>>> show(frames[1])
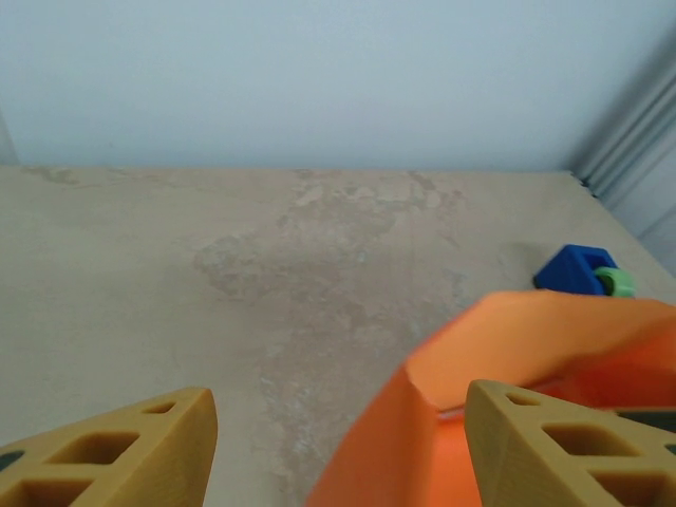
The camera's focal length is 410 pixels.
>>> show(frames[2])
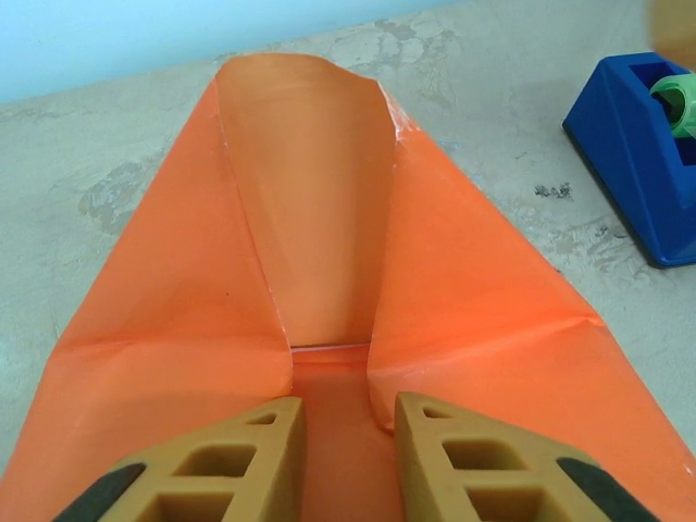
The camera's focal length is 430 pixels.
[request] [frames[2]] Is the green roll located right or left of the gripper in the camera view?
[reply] right
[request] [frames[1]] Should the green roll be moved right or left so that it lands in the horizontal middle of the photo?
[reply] left
